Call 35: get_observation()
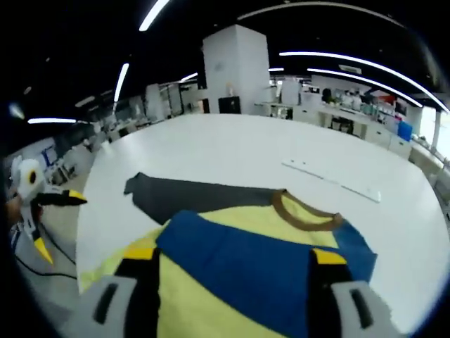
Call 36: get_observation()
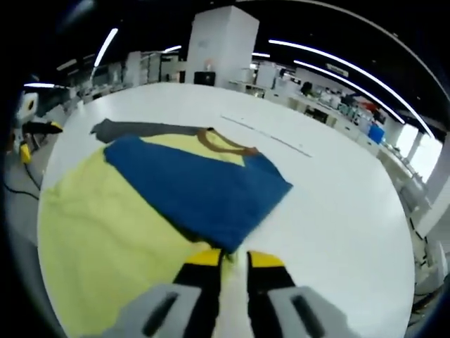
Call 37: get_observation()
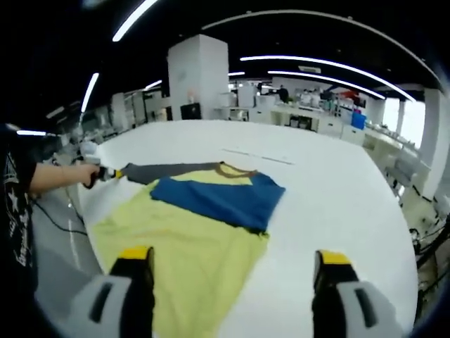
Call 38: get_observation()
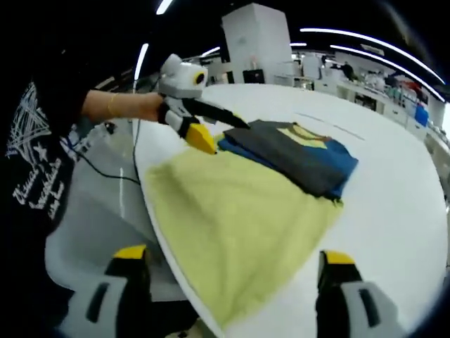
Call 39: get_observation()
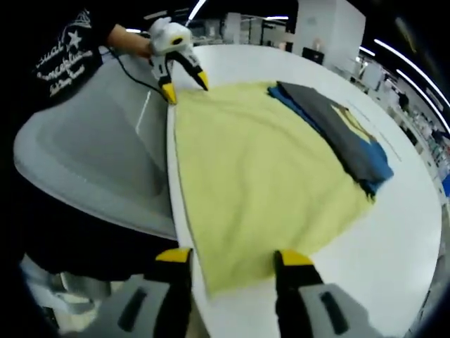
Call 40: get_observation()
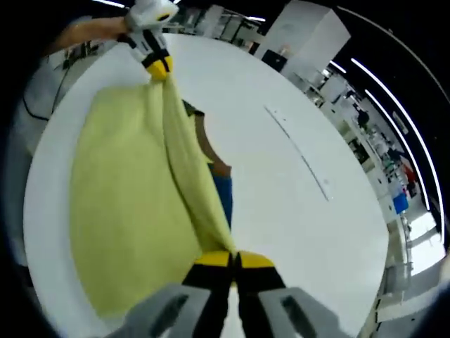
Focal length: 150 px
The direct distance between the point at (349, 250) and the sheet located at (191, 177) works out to 35.2 centimeters.
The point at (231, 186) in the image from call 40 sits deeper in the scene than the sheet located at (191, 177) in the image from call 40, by 4.6 centimeters.
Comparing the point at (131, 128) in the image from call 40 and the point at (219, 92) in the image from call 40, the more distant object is the point at (219, 92) in the image from call 40.
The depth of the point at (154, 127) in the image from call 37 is 123.6 centimeters.
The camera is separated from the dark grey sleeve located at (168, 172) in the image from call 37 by 45.6 centimeters.
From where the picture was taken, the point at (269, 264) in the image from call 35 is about 15.9 centimeters away.
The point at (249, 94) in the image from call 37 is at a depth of 216.1 centimeters.
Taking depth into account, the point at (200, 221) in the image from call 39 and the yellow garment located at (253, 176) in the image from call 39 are 7.3 centimeters apart.
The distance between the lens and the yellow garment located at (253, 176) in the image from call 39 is 16.1 centimeters.
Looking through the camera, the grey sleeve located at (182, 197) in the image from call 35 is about 30.2 centimeters away.
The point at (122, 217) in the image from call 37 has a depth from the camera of 27.9 centimeters.
